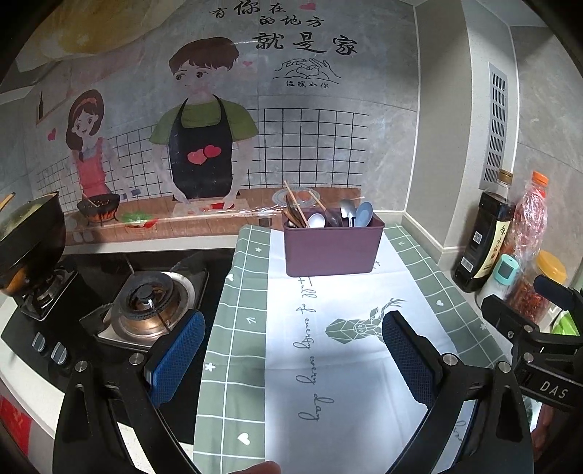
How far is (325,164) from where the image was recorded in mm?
511

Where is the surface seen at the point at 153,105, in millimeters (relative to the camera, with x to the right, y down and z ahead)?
(-336, -341, 385)

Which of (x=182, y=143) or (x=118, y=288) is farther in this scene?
(x=182, y=143)

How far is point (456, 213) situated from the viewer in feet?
1.245

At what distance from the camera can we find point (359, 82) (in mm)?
403

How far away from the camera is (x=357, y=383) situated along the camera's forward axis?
0.811 ft

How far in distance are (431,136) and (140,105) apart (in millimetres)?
719

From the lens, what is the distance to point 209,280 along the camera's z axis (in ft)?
1.365

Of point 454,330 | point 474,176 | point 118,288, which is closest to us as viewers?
point 454,330

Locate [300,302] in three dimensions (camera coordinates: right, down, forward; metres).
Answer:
(0.013, 0.096, 0.380)

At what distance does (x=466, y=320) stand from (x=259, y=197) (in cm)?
53.5

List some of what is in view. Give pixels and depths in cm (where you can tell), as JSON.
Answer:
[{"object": "tabletop", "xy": [419, 265], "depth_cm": 44.2}, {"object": "dark wok", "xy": [28, 237]}]

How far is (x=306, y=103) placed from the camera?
429 mm

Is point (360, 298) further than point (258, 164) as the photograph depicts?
No

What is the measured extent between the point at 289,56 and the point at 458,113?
0.382 m

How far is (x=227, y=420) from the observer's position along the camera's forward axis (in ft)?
0.623

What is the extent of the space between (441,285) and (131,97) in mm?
843

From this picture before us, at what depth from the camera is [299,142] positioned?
0.478 meters
